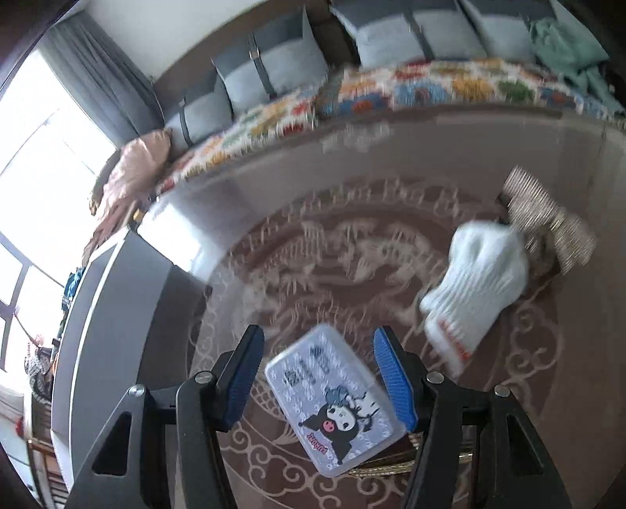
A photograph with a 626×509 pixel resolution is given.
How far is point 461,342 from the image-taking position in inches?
4.57

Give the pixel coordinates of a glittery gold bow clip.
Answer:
[548, 215]

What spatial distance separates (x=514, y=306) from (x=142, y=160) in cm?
161.3

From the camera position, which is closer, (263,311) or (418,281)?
(418,281)

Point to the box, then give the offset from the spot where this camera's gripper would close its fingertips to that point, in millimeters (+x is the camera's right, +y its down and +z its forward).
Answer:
(333, 399), offset (9, 43, 1)

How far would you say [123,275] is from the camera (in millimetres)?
268

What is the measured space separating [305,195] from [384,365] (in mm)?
245

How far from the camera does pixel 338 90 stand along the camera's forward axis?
640mm

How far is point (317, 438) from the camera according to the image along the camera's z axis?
0.12m

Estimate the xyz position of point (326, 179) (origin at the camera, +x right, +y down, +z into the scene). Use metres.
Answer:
(0.012, -0.114, 0.294)

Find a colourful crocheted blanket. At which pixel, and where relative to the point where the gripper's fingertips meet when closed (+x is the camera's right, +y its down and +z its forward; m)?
[430, 90], offset (0.302, -0.510, 0.326)

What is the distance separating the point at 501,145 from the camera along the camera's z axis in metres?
0.19

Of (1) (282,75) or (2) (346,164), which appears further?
(1) (282,75)

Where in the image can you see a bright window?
(43, 129)

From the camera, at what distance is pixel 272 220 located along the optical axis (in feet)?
0.99

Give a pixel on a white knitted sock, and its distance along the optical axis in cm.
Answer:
[481, 274], 11.4 cm

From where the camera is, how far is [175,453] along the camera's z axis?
0.19m

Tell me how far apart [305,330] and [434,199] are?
171 mm

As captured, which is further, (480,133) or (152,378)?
(152,378)

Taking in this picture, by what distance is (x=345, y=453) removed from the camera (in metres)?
0.11

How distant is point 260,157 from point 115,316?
15.10 inches

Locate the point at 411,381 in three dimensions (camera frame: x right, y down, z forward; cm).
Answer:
(3.3, 3.9, 7.4)
